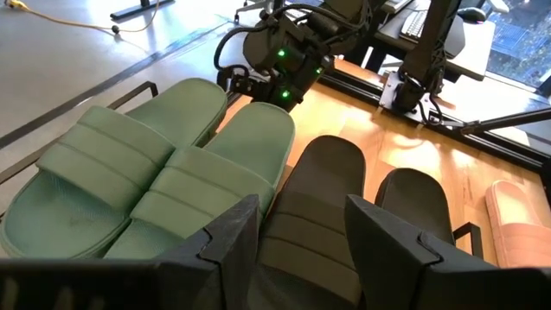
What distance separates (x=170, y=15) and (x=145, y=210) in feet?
9.671

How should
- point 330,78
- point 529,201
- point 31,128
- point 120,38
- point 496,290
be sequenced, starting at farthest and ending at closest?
point 120,38, point 31,128, point 330,78, point 529,201, point 496,290

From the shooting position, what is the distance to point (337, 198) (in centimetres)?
25.1

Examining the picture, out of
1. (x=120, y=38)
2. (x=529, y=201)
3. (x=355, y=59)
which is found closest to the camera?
(x=529, y=201)

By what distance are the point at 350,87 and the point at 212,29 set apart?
224.6 centimetres

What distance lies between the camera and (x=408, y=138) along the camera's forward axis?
0.657 metres

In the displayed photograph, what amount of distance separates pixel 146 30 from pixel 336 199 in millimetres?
2662

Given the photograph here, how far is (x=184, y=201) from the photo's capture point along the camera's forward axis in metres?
0.202

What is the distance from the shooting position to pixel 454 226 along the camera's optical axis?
0.499 metres

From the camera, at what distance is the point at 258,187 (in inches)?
9.08

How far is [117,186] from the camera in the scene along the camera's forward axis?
0.200 metres

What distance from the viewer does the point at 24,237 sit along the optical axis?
0.181 m

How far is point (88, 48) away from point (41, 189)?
2361 mm

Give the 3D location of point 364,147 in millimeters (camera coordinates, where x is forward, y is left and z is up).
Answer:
(609, -194, 17)

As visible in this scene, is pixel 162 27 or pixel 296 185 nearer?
pixel 296 185

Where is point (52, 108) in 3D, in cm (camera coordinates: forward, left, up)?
(161.9, 128.9, 26.9)

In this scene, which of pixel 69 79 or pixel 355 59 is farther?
pixel 69 79

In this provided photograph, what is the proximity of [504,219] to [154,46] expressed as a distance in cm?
244.1

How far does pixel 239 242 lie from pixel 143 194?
16.7 cm

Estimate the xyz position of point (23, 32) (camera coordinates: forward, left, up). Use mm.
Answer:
(2055, 1831, 893)

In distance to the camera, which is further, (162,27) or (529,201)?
(162,27)

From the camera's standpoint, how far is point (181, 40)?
2.382m

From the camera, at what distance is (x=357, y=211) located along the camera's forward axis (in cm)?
9.1
